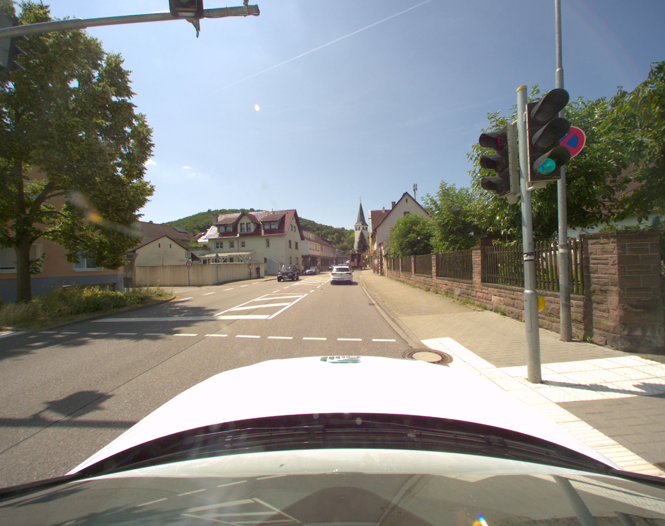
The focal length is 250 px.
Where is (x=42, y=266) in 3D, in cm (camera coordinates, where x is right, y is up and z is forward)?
(-1071, -17, 904)

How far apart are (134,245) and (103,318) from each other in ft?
18.8

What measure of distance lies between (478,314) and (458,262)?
3020mm

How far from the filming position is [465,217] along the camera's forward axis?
9878 millimetres

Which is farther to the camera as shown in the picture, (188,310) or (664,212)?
(188,310)

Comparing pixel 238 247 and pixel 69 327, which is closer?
pixel 69 327

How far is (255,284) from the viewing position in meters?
22.1

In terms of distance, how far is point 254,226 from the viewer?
4294 centimetres

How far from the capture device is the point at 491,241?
7.43m

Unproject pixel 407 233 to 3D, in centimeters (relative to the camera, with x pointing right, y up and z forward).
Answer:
(533, 212, 1900)

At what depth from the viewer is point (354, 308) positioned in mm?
8766

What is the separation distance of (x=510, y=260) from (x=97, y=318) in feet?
39.0

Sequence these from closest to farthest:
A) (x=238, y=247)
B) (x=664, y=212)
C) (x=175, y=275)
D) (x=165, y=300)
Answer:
(x=664, y=212), (x=165, y=300), (x=175, y=275), (x=238, y=247)

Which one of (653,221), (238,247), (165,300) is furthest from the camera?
(238,247)

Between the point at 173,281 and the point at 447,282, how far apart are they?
25.4 m

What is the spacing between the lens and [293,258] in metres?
45.4

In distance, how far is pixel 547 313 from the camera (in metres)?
5.01

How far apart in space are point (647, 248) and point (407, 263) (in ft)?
44.0

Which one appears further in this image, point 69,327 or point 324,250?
point 324,250

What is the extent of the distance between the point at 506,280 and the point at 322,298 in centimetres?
730

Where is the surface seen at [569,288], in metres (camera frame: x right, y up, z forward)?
(4.34, -0.50, 4.66)

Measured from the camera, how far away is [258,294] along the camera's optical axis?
541 inches

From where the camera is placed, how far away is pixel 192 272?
2426 centimetres
